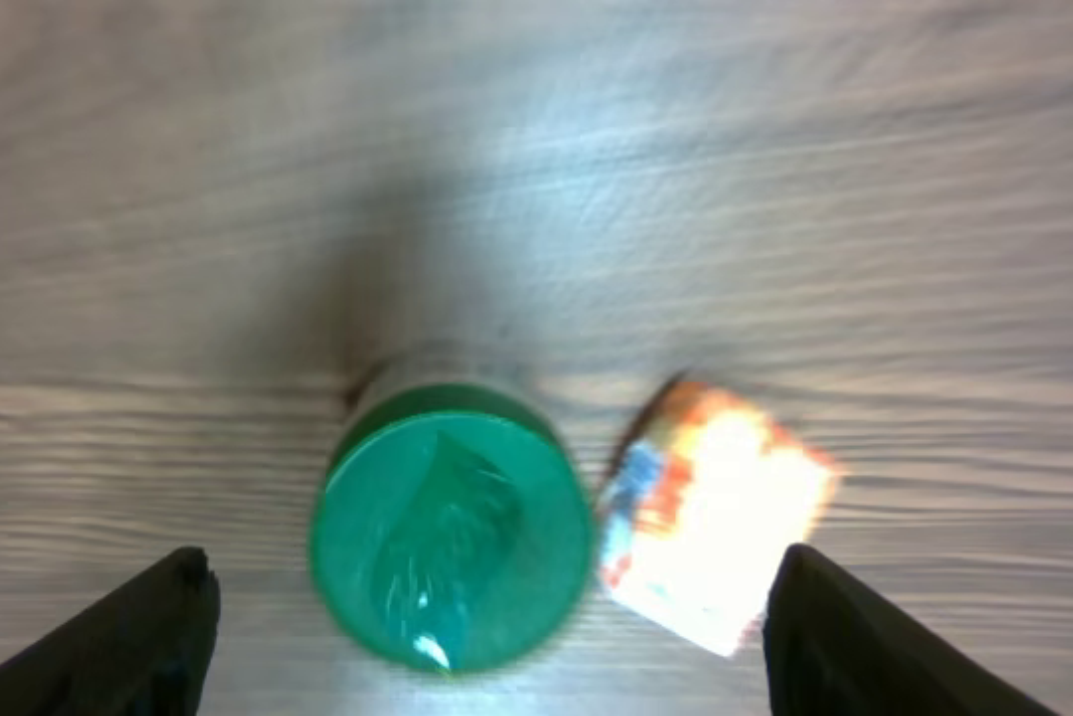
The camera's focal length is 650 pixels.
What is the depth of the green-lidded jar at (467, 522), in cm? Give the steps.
Physical size: about 6.0 cm
Edges: (329, 480), (591, 560)
Apparent size = sqrt((591 - 329)^2 + (560 - 480)^2) = 274 px
Distance = focal length * physical size / apparent size = 650 * 6.0 / 274 = 14.2 cm
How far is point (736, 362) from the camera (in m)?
0.222
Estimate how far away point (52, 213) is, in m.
0.211
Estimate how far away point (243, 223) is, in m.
0.212
